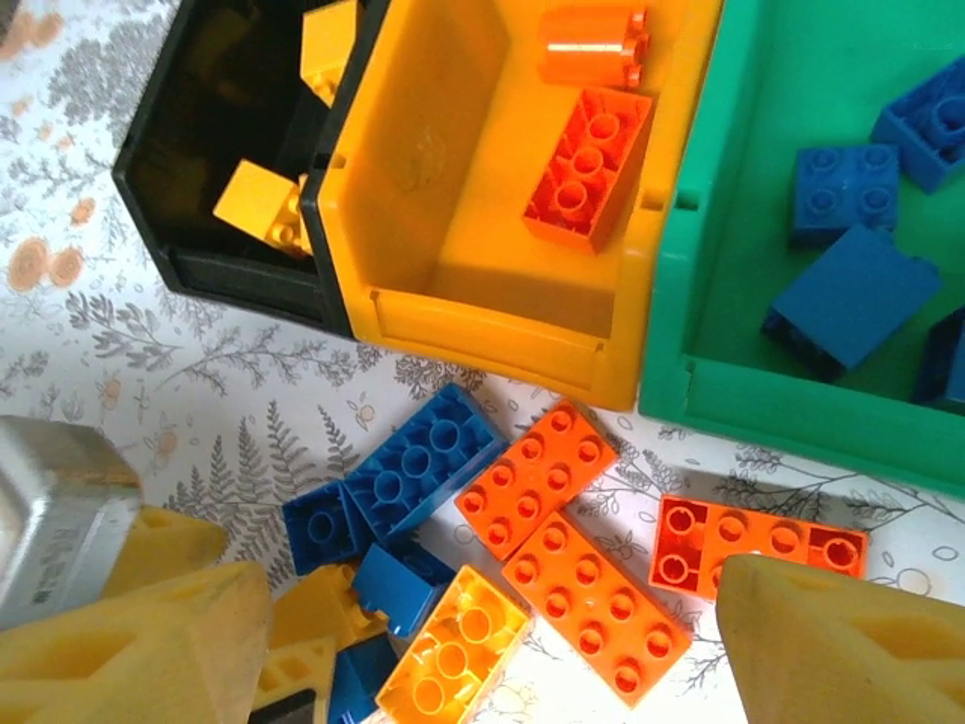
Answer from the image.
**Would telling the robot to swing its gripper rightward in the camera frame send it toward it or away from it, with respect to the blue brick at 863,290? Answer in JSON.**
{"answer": "toward it"}

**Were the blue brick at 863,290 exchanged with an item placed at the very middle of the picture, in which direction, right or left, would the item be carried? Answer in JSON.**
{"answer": "right"}

